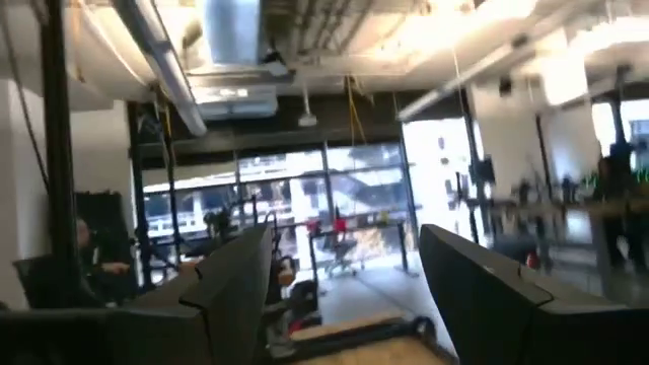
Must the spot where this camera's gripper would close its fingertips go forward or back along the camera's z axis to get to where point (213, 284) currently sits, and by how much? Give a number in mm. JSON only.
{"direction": "back", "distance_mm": 44}

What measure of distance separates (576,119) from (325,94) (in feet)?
9.40

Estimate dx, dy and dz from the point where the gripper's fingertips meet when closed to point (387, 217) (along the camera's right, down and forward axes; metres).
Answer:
(0.857, 0.444, 4.301)

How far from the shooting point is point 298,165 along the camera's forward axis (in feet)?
14.37

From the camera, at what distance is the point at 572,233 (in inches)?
122.46

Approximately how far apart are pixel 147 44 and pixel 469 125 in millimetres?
3774

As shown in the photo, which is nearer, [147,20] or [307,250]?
[147,20]

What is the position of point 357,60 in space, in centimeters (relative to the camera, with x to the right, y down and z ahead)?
(38.2, -135.7, 364.2)

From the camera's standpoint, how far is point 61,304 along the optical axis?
2.142 feet

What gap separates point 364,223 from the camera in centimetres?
436.5

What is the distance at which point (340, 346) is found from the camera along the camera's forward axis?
29.29 inches

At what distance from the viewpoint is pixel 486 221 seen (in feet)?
12.93

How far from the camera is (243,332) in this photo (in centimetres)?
7.8

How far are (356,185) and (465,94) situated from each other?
1853 millimetres

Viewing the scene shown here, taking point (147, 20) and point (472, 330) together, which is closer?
point (472, 330)

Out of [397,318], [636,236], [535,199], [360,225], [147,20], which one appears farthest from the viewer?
[360,225]

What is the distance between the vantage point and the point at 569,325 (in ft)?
0.17

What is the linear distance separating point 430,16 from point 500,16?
65.6 centimetres

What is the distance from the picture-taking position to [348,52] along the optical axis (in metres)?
3.49

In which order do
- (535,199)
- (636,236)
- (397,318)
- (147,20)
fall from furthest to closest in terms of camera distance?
(535,199) → (636,236) → (147,20) → (397,318)

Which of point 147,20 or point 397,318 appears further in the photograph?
point 147,20

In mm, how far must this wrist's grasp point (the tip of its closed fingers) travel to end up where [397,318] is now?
808

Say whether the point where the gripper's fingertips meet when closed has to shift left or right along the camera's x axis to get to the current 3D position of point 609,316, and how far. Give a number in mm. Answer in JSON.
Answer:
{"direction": "right", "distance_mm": 30}

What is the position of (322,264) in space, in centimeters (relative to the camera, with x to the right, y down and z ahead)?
(0.0, 104.1, 422.2)

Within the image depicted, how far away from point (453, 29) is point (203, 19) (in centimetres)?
230.4

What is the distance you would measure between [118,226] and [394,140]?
11.259 ft

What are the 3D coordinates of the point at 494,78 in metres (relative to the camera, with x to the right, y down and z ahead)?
(2.092, -1.273, 3.992)
